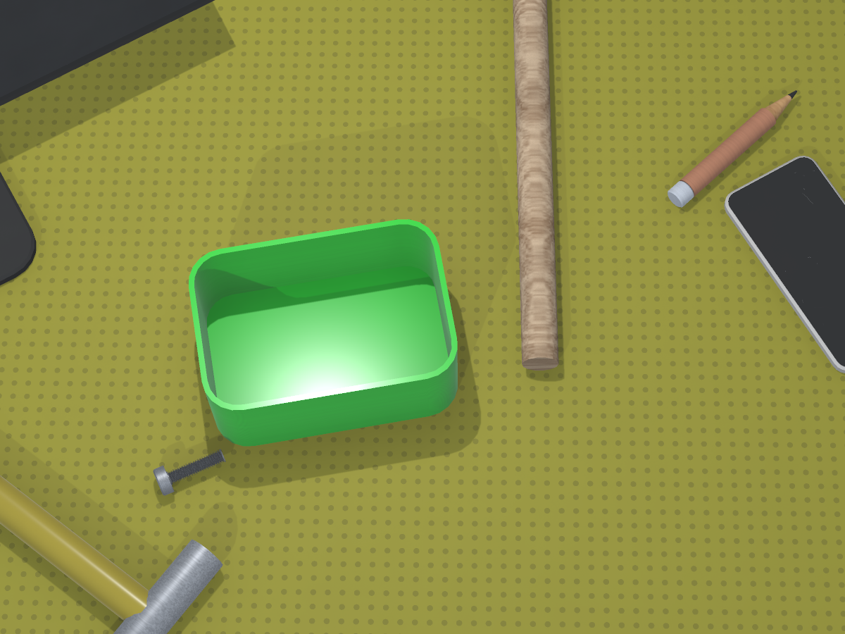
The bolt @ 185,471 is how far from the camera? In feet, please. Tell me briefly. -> The scene depth at the bolt @ 185,471 is 4.4 feet.
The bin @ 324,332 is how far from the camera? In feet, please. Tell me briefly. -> The scene depth at the bin @ 324,332 is 4.5 feet.
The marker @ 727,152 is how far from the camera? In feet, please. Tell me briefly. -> The scene depth at the marker @ 727,152 is 4.6 feet.
